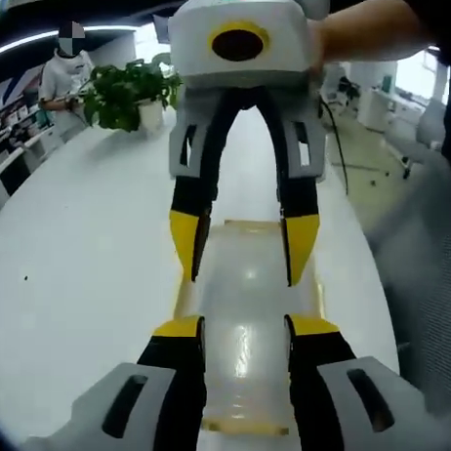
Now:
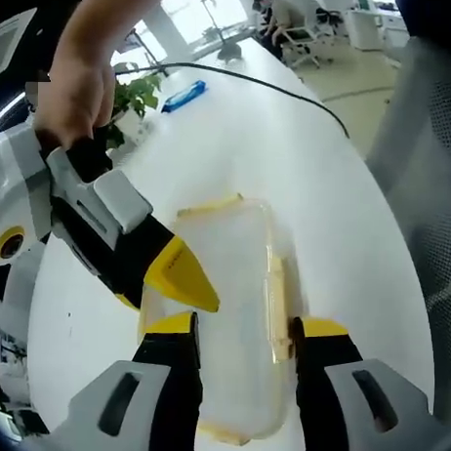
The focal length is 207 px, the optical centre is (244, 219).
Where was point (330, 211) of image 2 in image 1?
[333, 258]
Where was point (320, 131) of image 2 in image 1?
[331, 194]
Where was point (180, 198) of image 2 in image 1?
hidden
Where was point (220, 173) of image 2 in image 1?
[240, 199]
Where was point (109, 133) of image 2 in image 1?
[127, 113]
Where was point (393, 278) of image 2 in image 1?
[375, 316]
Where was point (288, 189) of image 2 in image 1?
hidden
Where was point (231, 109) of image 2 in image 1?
[254, 146]
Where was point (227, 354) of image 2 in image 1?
[234, 362]
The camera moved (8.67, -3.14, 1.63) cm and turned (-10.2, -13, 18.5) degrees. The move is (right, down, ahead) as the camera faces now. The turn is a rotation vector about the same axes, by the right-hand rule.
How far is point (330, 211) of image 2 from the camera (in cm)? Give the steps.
Same point in image 1: (333, 258)
Lens distortion: too large to triangulate
Depth ≈ 20.8 cm
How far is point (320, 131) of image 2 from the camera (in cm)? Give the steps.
Same point in image 1: (331, 194)
Lens distortion: too large to triangulate
Depth ≈ 27.9 cm
